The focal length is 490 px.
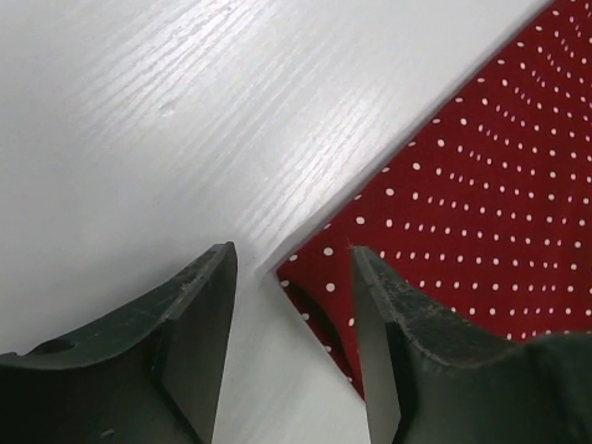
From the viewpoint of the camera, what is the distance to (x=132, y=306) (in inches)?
3.81

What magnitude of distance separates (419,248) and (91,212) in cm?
12.9

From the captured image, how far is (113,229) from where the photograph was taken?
146 mm

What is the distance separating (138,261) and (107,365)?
0.292ft

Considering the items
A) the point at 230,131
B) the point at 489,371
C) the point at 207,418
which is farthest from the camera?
the point at 230,131

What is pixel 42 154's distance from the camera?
136 mm

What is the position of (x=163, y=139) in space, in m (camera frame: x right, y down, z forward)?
(-0.042, -0.026, 0.153)

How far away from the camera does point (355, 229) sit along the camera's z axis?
18.8 cm

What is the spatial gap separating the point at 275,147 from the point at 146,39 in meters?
0.06

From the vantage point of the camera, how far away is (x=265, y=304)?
0.17 meters

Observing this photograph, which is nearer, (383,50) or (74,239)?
(74,239)

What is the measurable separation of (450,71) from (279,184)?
4.16 inches

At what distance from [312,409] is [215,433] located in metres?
0.04

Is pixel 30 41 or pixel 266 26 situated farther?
pixel 266 26

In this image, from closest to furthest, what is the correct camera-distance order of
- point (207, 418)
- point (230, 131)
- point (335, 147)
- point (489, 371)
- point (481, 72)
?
1. point (489, 371)
2. point (207, 418)
3. point (230, 131)
4. point (335, 147)
5. point (481, 72)

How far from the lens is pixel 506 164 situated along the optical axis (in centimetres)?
23.4

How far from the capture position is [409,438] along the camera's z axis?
76 millimetres

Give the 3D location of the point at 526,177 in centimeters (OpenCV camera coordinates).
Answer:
(11.7, -2.3, 24.2)

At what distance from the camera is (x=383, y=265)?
4.79 inches

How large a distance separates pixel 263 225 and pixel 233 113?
0.131 feet

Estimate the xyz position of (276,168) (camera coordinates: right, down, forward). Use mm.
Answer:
(-7, -19, 174)

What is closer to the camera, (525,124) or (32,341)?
(32,341)

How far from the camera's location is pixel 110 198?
0.477 feet
